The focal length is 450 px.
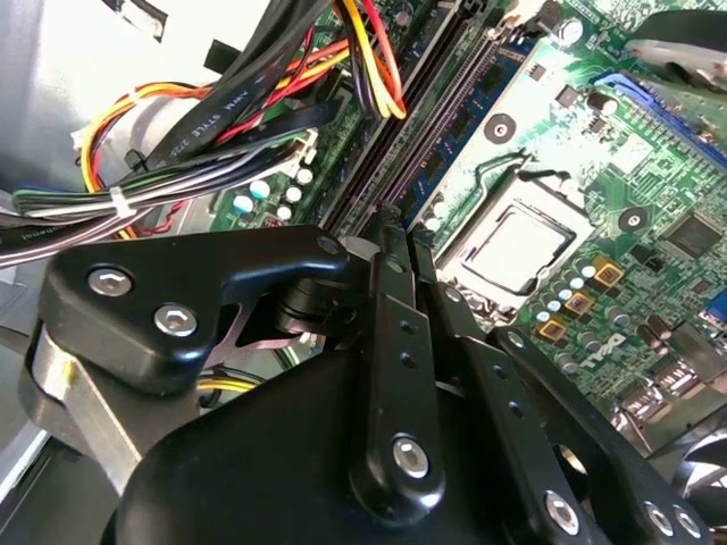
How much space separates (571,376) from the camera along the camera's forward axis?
0.24 metres

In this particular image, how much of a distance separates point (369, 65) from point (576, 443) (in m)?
0.10

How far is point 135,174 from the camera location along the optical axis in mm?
122

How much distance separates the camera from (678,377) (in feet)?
0.76

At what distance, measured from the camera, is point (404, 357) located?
0.08 metres

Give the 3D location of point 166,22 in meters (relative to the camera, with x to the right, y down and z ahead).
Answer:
(-0.049, -0.063, 0.112)

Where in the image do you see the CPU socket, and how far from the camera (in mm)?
(514, 243), 192 mm

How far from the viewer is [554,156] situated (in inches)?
6.95

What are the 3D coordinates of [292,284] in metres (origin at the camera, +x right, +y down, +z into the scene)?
(-0.016, 0.003, 0.106)

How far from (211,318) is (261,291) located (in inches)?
0.89

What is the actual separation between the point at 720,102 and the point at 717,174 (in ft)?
0.29

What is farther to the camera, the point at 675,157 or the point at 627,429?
the point at 627,429

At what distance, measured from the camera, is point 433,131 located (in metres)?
0.17

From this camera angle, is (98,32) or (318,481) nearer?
(318,481)

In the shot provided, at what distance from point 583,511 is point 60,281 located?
8.6 centimetres

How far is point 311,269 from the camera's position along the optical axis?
0.10 meters

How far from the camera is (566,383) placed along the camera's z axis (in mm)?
109

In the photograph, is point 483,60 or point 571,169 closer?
point 483,60
